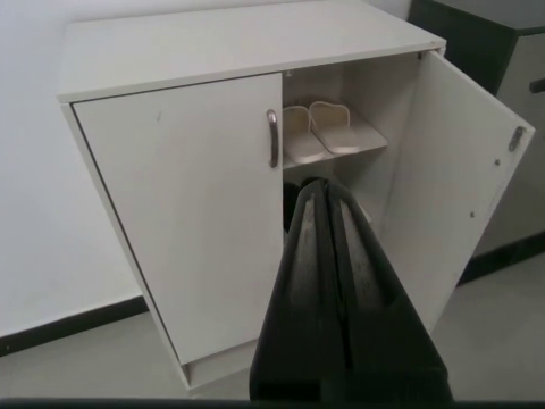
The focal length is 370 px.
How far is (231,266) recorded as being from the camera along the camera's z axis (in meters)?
0.703

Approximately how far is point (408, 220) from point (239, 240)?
35.1cm

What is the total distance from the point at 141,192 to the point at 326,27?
39.8 centimetres

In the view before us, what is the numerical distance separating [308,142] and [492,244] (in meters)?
0.826

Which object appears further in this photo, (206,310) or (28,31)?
(206,310)

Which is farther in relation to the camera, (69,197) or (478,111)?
(69,197)

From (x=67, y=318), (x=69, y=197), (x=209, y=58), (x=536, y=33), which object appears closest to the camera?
(x=209, y=58)

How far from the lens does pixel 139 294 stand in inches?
41.37

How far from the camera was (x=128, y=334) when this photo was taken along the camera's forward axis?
3.396 ft

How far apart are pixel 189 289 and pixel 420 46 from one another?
577 millimetres

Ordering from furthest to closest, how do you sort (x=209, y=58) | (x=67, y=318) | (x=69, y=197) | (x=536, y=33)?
(x=67, y=318) > (x=69, y=197) > (x=536, y=33) > (x=209, y=58)

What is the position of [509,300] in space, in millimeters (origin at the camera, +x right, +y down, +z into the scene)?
(826, 335, 1220)

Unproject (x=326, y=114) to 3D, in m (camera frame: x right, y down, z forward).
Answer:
(0.114, -0.190, 0.772)

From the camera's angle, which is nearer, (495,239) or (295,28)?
(295,28)

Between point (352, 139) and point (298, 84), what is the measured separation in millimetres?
174

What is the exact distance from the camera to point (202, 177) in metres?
0.561

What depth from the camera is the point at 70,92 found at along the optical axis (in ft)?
1.402

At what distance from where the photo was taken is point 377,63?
2.345 ft

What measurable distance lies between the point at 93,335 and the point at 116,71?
0.822 m

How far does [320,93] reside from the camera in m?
0.832

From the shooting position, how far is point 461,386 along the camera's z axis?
40.01 inches

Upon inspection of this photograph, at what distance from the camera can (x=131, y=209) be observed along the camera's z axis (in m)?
0.544

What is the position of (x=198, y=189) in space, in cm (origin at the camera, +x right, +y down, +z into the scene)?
(-11.3, -2.3, 56.9)
